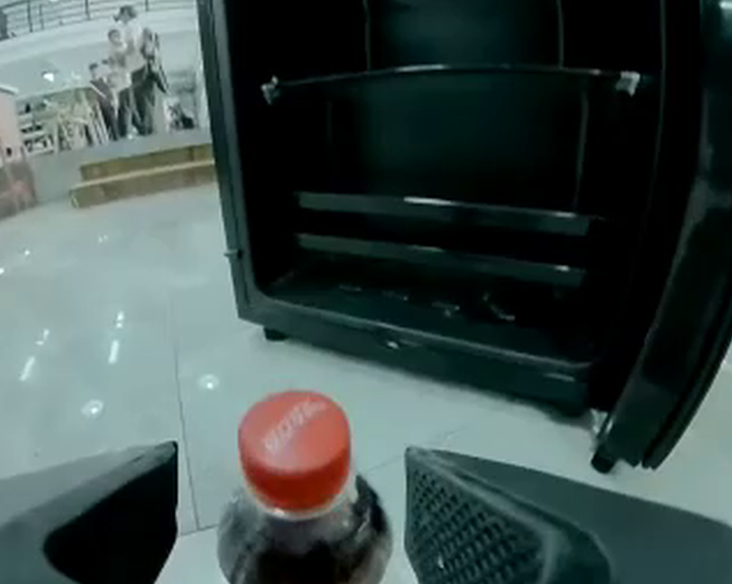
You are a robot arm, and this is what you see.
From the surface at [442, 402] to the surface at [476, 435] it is 44mm.
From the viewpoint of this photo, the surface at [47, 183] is 1602mm away.
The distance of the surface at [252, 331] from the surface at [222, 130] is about 231mm.
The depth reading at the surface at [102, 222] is 954mm.
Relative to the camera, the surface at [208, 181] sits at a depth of 1572mm.
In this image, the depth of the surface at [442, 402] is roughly 303mm.
